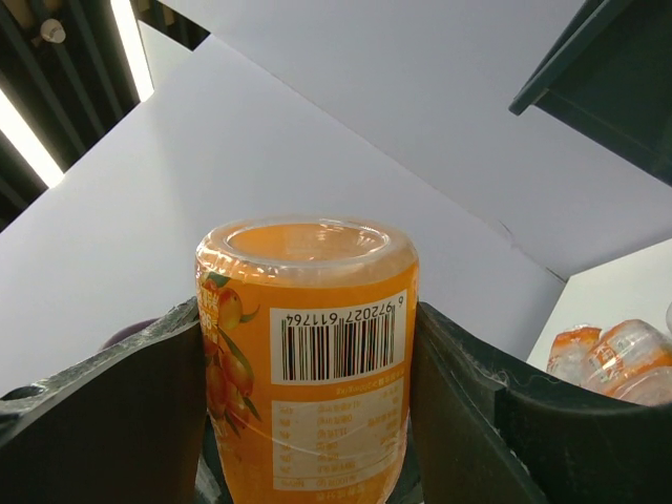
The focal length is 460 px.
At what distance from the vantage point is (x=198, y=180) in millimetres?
907

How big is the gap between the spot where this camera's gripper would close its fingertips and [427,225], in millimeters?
843

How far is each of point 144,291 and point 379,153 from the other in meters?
0.559

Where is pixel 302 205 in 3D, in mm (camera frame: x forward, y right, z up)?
(928, -68, 95)

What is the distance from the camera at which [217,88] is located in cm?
97.6

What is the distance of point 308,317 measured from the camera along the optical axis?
0.097m

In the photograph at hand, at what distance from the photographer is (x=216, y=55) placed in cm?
100.1

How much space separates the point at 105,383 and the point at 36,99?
2925 mm

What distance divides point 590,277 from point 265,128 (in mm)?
708

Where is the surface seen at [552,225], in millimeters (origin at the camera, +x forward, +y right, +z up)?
(868, 406, 50)

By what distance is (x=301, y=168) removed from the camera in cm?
95.3

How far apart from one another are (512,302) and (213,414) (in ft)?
3.024

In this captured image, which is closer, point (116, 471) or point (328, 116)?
point (116, 471)

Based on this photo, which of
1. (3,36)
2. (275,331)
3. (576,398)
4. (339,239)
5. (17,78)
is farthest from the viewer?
(17,78)

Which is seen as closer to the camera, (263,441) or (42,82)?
(263,441)

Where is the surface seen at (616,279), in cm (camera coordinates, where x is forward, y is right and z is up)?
(78.0, 47.3, -4.7)

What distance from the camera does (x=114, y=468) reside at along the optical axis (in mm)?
71

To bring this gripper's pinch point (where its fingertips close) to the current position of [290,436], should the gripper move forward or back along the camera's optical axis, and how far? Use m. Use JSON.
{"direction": "back", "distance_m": 0.045}

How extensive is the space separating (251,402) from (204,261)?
3.5 centimetres

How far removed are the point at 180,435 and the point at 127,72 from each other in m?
3.131

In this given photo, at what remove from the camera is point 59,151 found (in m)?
2.640

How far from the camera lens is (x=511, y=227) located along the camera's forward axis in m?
0.946

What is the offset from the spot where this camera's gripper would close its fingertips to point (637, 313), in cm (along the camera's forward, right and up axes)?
(51.9, 44.4, -7.1)

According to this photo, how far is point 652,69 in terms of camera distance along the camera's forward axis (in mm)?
306

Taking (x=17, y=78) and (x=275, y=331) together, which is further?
(x=17, y=78)

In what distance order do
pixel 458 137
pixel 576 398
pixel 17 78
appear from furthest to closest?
pixel 17 78 → pixel 458 137 → pixel 576 398

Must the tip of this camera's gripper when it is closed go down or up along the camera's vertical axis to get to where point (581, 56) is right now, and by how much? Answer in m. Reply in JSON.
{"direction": "up", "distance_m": 0.156}
